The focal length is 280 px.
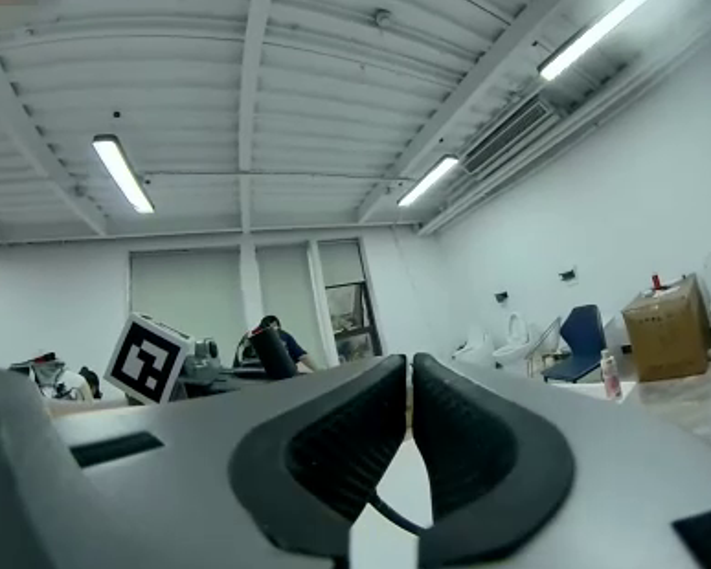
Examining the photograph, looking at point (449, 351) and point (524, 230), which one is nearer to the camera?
point (524, 230)

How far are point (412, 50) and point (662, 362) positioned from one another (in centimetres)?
308.5

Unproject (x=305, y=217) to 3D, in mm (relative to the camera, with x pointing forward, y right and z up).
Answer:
(4014, -739, 953)

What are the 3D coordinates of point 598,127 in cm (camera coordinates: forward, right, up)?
(191.0, 252.0, 157.4)

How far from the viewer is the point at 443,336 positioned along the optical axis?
444.3 cm

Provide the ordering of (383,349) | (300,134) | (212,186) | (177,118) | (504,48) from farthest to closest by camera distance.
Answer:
(383,349)
(212,186)
(300,134)
(177,118)
(504,48)

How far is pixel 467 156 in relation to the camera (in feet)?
9.237

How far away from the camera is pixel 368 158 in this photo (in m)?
2.890

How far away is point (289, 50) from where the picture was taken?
1.433 m

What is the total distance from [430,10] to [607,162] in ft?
7.838

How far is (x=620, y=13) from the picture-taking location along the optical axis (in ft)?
2.269

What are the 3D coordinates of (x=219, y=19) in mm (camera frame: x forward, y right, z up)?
(1127, -883, 1439)

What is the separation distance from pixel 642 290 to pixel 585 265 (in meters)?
0.701

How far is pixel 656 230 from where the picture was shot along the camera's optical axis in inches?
65.73

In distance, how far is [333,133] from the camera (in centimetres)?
237.9

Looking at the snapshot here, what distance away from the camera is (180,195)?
2937 mm

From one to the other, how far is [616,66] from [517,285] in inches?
117.12

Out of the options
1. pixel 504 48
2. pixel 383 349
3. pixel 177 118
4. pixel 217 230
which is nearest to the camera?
pixel 504 48

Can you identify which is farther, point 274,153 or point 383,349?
point 383,349

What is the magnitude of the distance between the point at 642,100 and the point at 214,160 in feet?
14.195

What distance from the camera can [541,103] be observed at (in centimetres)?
185.0

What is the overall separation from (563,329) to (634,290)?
1.110 m

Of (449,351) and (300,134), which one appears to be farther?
(449,351)
